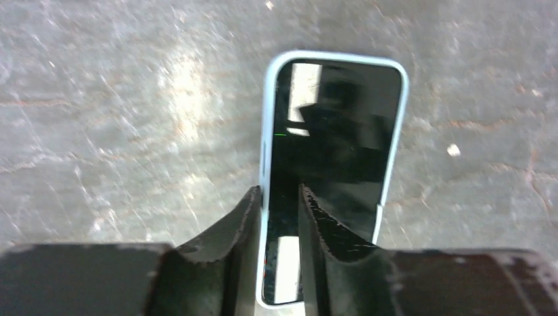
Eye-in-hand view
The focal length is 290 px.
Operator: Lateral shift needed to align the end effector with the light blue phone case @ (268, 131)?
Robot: 0.7 cm left
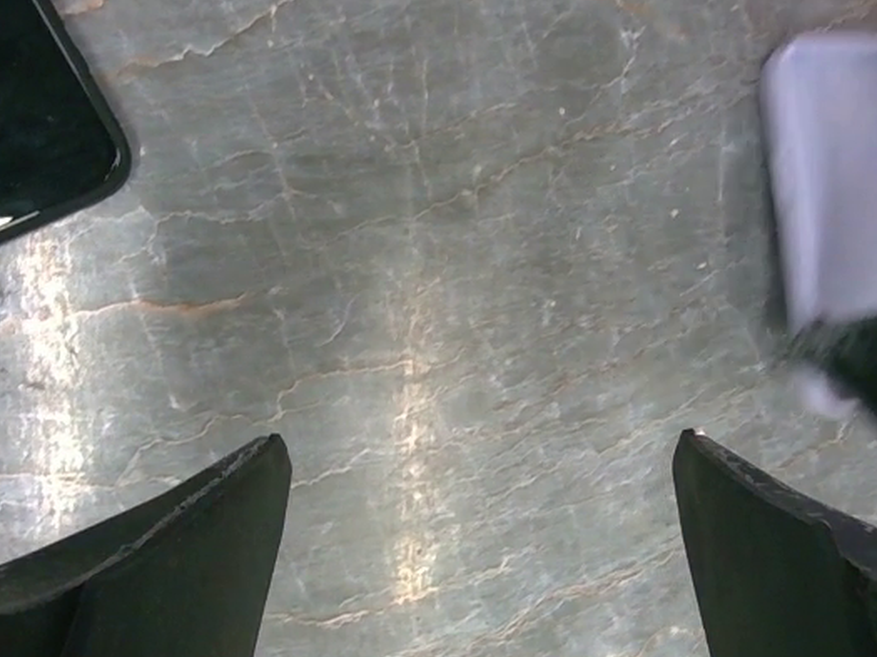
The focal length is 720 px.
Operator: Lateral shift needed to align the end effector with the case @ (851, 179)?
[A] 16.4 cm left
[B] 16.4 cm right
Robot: B
